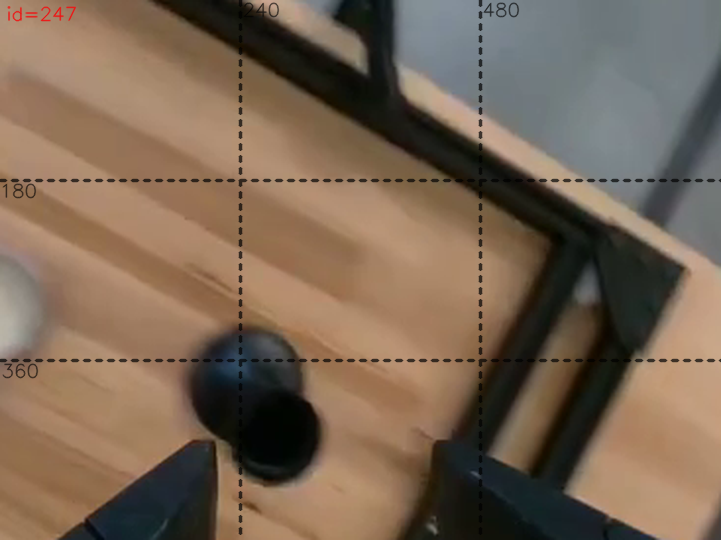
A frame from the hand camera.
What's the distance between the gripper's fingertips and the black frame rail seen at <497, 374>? 30.8 cm
